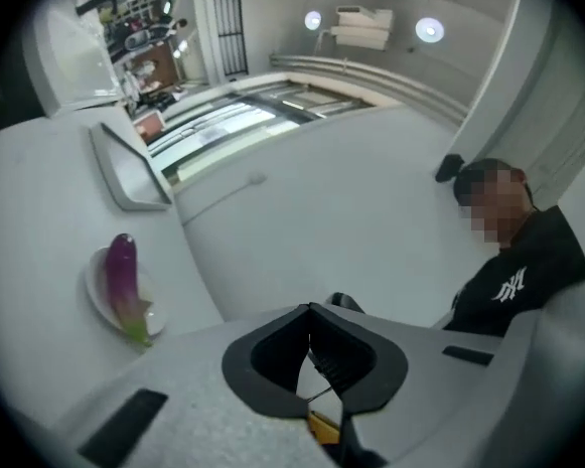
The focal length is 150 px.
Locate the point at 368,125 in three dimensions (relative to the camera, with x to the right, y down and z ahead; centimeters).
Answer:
(78.4, -114.8, 127.6)

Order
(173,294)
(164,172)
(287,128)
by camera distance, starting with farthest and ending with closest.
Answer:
(287,128)
(164,172)
(173,294)

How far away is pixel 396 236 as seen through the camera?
727 mm

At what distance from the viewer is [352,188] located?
34.75 inches

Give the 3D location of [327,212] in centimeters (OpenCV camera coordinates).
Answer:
(19.2, -11.6, 81.1)

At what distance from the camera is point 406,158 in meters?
1.025

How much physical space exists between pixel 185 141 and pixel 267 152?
5.578 ft

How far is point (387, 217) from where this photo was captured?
0.780 m

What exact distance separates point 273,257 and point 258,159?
0.725 metres

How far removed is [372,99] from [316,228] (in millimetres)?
3313

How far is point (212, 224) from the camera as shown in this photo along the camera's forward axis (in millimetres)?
777

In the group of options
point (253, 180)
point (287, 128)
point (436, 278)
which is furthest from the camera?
point (287, 128)

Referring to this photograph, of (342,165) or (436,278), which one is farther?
(342,165)

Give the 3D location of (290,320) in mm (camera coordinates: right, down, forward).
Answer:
(-2, 51, 84)

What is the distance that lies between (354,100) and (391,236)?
3386 millimetres

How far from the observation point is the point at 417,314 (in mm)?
517

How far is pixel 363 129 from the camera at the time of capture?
1231 mm

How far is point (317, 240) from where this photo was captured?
745 millimetres

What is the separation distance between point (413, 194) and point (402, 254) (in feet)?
1.581

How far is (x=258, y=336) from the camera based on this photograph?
0.219ft

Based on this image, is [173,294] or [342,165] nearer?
[173,294]

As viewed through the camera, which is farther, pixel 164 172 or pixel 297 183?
pixel 164 172

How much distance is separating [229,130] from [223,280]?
6.798ft
